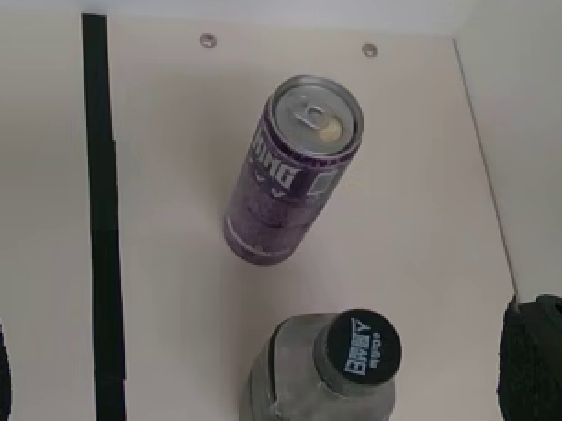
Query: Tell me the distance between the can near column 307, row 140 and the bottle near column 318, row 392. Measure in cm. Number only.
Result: 13.6
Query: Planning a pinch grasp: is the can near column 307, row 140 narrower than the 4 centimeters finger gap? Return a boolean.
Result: False
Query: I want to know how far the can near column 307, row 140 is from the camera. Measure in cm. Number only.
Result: 39.4
